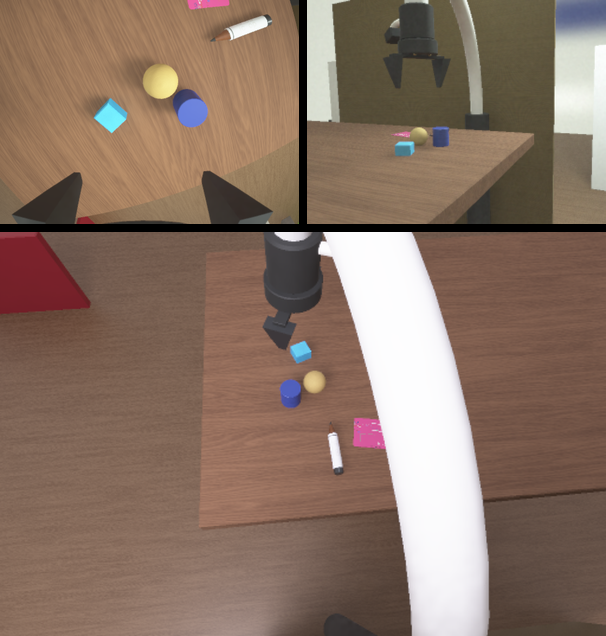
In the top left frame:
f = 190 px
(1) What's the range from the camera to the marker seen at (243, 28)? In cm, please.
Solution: About 19.2 centimetres from the camera.
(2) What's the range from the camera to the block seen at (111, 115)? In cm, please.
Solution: About 22.3 centimetres from the camera.
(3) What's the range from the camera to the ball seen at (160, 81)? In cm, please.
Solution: About 19.2 centimetres from the camera.
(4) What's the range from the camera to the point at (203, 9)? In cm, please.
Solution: About 19.8 centimetres from the camera.
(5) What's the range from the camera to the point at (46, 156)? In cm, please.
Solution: About 27.2 centimetres from the camera.
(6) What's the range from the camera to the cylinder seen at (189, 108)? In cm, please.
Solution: About 20.6 centimetres from the camera.
